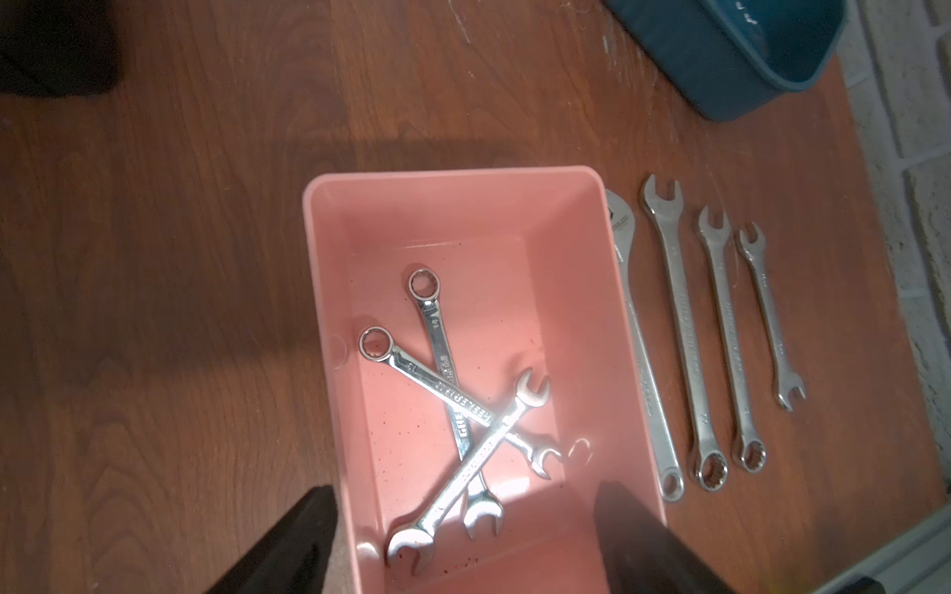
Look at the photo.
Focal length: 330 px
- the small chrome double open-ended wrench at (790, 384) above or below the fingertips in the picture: Above.
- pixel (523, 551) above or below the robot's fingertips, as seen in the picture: Below.
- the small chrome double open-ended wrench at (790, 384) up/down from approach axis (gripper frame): Down: 12.7 cm.
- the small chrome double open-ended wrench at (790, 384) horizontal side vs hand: Right.
